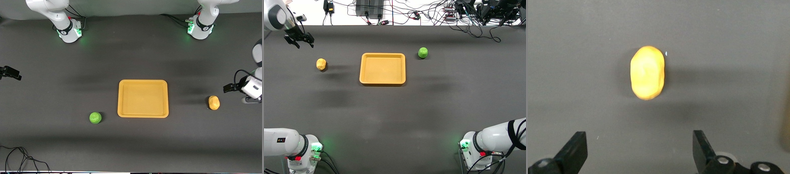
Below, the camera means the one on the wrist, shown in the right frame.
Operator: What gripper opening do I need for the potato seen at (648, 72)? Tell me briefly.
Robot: A gripper closing on the potato seen at (648, 72) needs an opening of about 5.9cm.
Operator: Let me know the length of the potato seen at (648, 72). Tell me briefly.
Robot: The longest side of the potato seen at (648, 72) is approximately 9.3cm.
